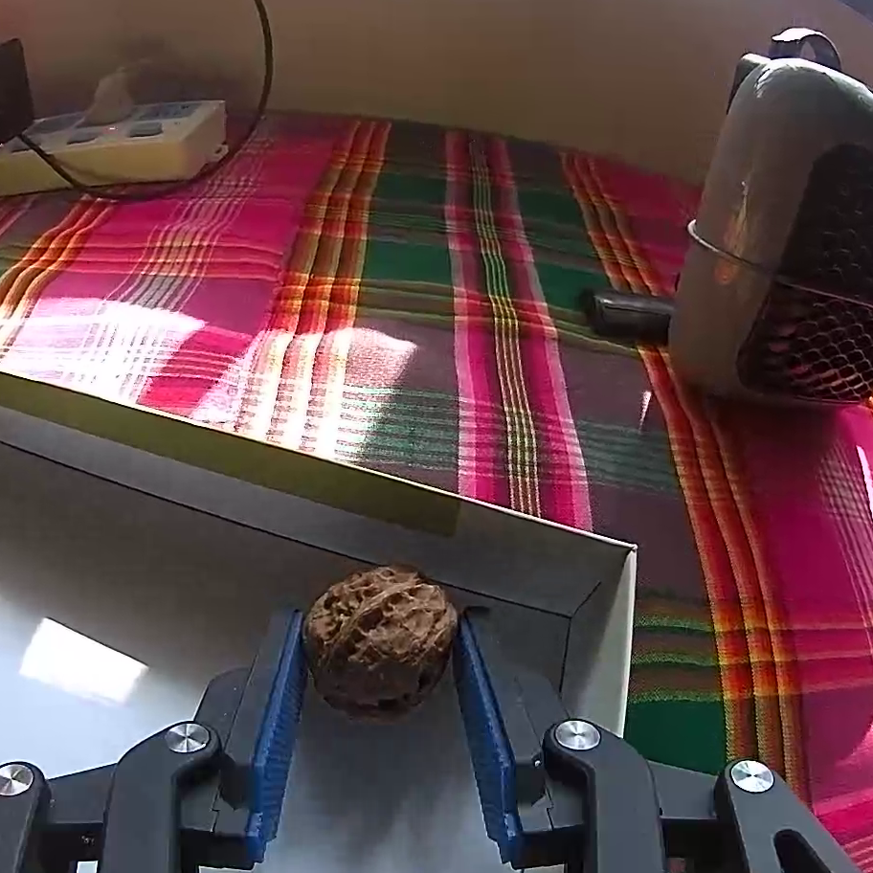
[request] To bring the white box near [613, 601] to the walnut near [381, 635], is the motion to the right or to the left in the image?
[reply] left
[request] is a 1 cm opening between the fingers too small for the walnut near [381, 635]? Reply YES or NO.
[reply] YES
